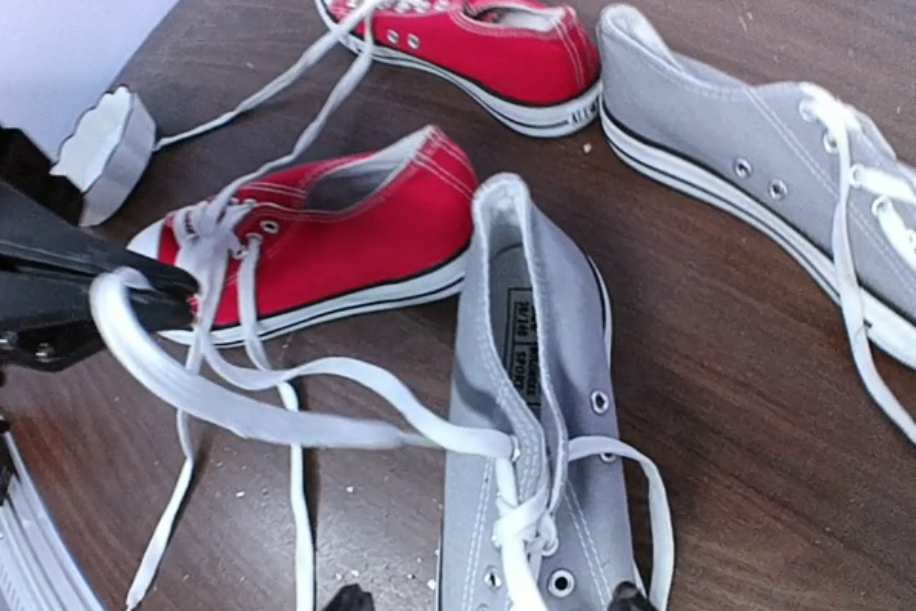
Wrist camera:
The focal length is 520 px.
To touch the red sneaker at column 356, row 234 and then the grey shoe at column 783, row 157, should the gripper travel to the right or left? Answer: right
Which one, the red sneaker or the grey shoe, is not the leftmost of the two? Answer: the grey shoe
